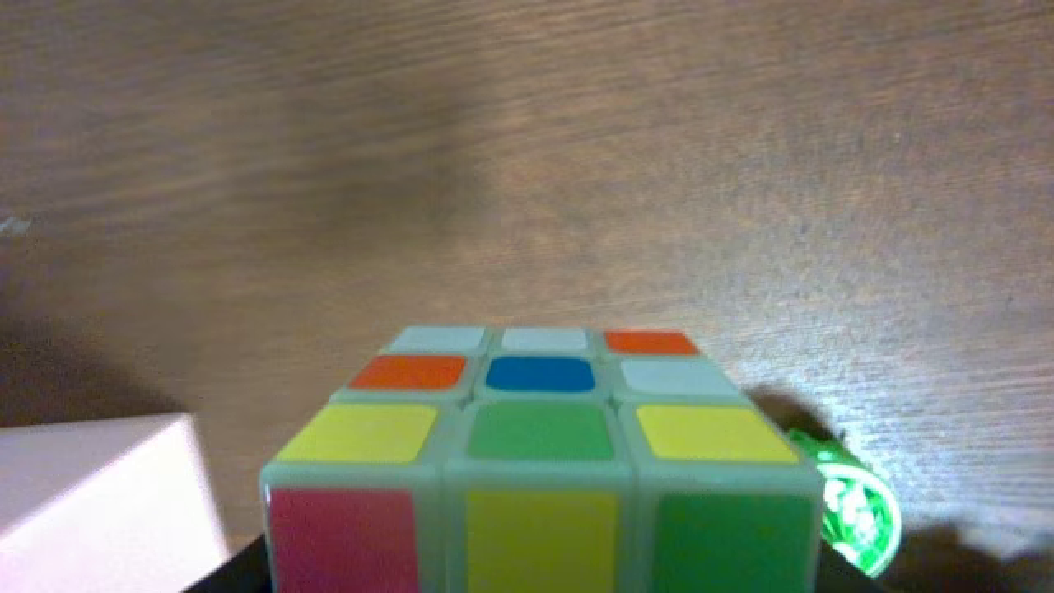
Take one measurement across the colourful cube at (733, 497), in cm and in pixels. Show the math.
Real span ~ 1.9 cm
Endpoints: (636, 497), (820, 497)
Span in pixels = 820 - 636 = 184 px
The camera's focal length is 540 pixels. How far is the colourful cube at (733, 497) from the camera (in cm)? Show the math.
Distance from the camera = focal length * real span / span in pixels = 540 * 1.9 / 184 = 5.6 cm
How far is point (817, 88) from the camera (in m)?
0.168
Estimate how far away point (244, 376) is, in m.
0.205
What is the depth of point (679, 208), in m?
0.179
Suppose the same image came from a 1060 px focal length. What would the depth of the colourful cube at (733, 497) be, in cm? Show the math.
Distance from the camera = focal length * real span / span in pixels = 1060 * 1.9 / 184 = 10.9 cm
